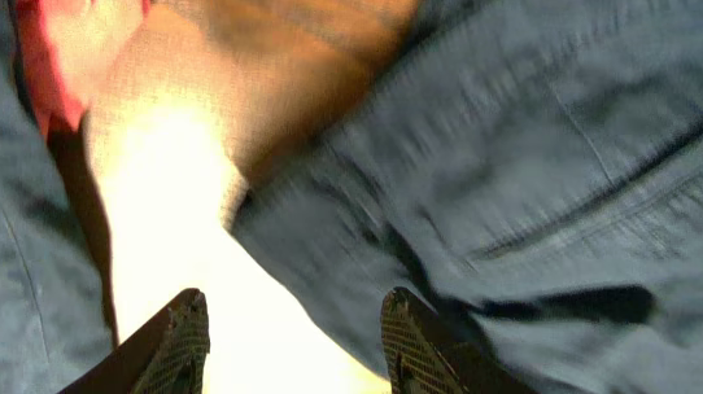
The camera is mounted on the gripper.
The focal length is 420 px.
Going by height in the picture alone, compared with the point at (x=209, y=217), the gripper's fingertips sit lower.
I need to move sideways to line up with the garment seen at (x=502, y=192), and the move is 0.09m right.
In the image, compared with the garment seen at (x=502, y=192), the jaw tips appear lower.
